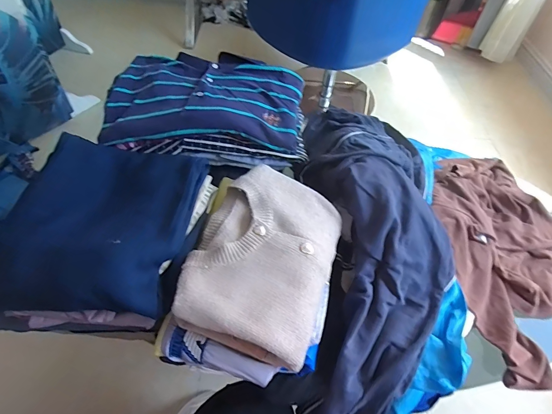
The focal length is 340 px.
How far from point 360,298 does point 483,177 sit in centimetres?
48.3

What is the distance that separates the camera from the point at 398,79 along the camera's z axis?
71.39 inches

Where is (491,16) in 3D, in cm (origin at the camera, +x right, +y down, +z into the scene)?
(115.7, -102.8, 183.5)

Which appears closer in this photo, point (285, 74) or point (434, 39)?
point (285, 74)

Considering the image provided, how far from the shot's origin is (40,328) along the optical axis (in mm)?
461

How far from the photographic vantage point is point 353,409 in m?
0.495

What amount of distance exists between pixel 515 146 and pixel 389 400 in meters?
1.498

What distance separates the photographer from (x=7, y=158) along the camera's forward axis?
1.265 m

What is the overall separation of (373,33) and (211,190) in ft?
3.363

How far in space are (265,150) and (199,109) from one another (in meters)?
0.128

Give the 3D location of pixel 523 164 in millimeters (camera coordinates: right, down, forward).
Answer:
(1064, -182, 1465)

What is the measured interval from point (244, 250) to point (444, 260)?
0.328 metres

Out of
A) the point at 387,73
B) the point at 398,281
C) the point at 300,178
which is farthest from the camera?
the point at 387,73

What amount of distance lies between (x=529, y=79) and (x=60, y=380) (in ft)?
8.043

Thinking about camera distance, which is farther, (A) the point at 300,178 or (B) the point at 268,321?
(A) the point at 300,178

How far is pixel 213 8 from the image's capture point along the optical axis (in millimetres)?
2165

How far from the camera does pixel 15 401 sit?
2.866 feet

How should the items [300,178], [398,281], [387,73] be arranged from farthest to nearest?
[387,73]
[300,178]
[398,281]

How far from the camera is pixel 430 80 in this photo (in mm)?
1815

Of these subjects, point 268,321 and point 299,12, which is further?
point 299,12

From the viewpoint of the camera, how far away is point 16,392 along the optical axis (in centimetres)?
88.4

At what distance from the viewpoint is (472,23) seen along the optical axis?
2055 mm

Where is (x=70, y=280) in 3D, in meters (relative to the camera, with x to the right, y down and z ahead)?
(-0.243, 0.086, 0.403)
